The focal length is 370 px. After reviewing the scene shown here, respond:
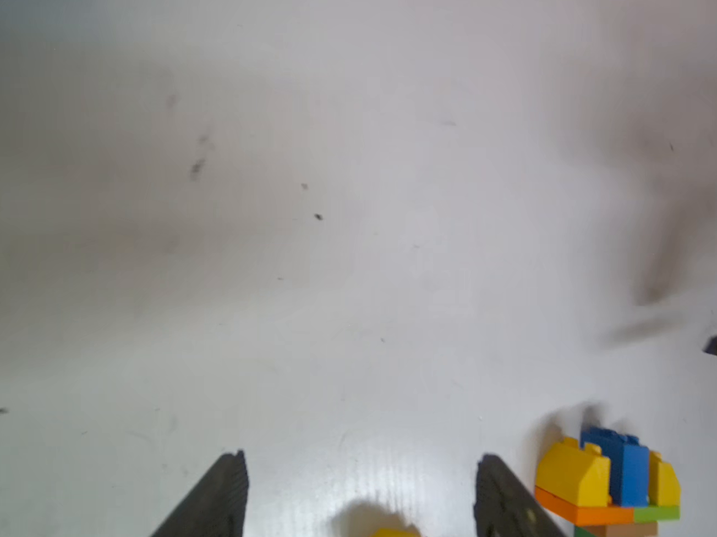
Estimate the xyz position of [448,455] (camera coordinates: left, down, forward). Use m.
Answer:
(-0.055, 0.107, 0.225)

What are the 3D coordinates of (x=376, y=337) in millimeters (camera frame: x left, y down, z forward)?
(-10, 37, 209)

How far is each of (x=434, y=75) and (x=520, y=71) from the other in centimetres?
8.7

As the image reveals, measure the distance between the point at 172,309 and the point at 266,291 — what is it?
0.139 feet

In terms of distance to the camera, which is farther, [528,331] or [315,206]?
[528,331]

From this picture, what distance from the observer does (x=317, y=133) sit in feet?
0.665

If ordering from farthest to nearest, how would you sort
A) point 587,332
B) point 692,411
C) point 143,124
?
point 692,411, point 587,332, point 143,124

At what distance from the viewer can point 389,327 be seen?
0.213 metres

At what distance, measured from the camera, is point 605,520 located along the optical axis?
0.247 metres

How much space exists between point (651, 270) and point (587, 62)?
0.191m

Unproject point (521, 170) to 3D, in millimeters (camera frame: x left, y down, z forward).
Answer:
(-123, -69, 274)

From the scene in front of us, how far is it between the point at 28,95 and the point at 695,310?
1.786 ft

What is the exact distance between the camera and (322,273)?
197mm

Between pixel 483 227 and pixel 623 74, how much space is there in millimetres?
248

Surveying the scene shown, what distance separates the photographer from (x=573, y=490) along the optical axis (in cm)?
24.1

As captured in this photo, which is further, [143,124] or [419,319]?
[419,319]

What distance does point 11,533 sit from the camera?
0.448 feet

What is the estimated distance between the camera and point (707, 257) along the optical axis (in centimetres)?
39.9

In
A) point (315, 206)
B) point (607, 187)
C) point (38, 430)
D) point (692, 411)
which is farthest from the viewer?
point (692, 411)

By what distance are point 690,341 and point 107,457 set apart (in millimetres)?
489

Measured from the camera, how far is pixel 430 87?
241 mm

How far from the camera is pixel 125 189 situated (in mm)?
161

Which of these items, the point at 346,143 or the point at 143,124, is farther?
the point at 346,143
